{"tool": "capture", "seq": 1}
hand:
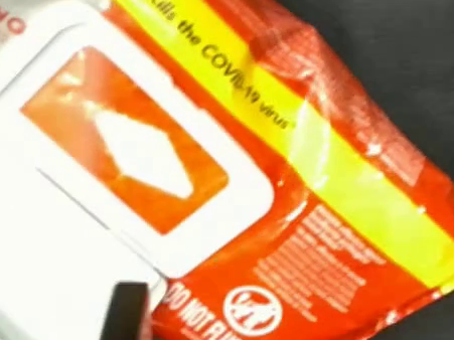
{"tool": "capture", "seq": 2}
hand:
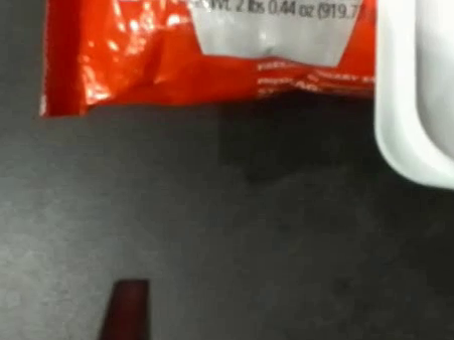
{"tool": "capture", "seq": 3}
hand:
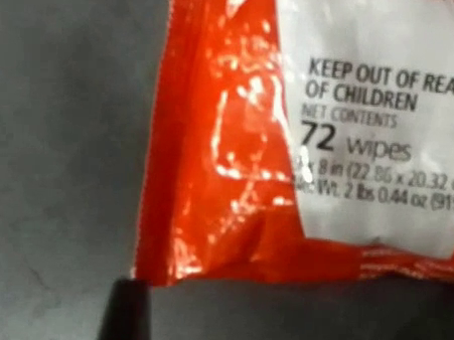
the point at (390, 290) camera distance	8.4 in.
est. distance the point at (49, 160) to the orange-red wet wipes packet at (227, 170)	2.8 in.
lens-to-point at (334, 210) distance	6.8 in.
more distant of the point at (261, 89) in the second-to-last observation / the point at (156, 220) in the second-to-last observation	The point at (156, 220) in the second-to-last observation.
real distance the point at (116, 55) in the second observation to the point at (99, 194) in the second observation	2.2 in.
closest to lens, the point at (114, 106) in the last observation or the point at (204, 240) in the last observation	The point at (204, 240) in the last observation.
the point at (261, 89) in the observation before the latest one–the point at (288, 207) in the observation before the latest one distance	1.9 in.
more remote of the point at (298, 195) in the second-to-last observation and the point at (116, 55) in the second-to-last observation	The point at (298, 195) in the second-to-last observation.
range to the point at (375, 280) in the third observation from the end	11.5 in.
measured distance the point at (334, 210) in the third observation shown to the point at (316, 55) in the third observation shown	1.4 in.
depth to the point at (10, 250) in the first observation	10.9 in.
